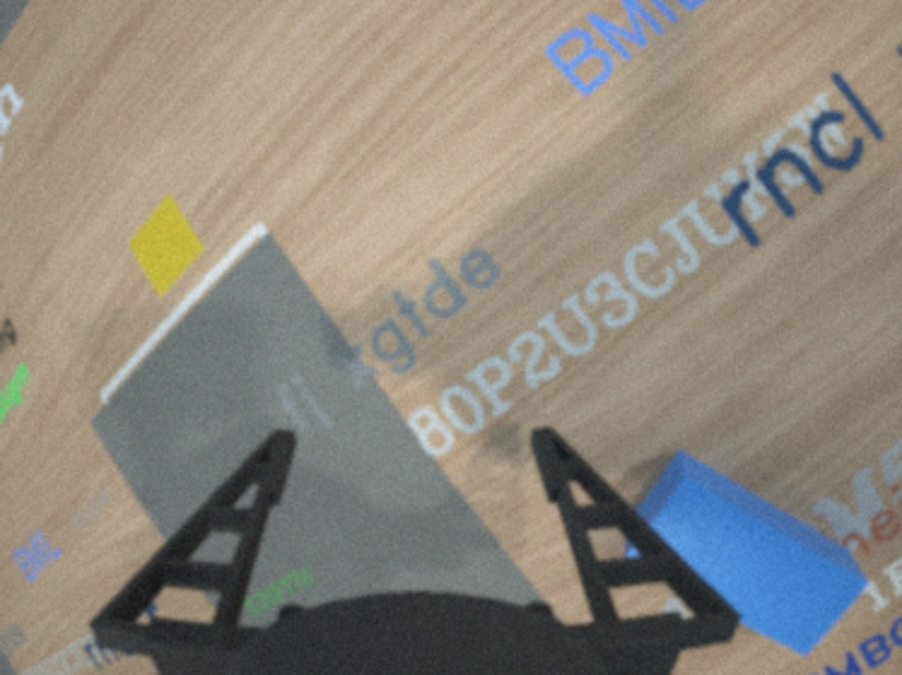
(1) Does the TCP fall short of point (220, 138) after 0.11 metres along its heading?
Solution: nope
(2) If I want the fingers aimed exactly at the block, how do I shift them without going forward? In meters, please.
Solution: right by 0.088 metres / down by 0.022 metres
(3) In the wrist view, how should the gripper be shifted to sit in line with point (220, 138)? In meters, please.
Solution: left by 0.065 metres / up by 0.072 metres
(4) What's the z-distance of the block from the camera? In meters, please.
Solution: 0.137 metres
